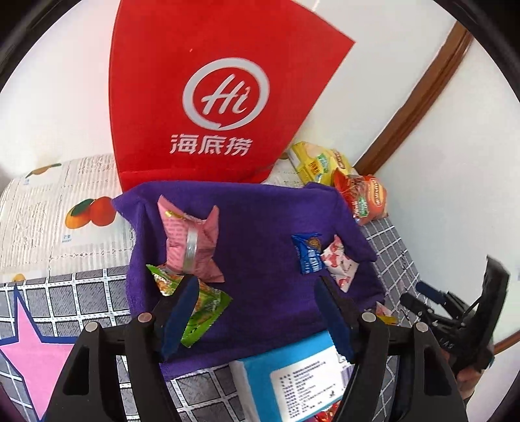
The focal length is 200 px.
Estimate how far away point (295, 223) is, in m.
0.31
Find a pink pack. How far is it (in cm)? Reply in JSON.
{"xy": [192, 240], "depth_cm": 17.0}
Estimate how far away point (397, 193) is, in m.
0.55
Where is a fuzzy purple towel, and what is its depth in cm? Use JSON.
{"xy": [260, 260], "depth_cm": 25.6}
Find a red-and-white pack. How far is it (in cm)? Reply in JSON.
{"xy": [338, 263], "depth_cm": 27.1}
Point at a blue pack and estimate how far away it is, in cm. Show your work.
Position in the image: (309, 253)
Endpoints: (305, 233), (312, 273)
Size in the image = √((312 − 305)² + (273 − 233)²) = 41 px
Actual size ≈ 6.0 cm
Distance = focal length × actual size / size in the image = 200 × 6.0 / 41 = 29.3 cm
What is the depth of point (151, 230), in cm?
20.3
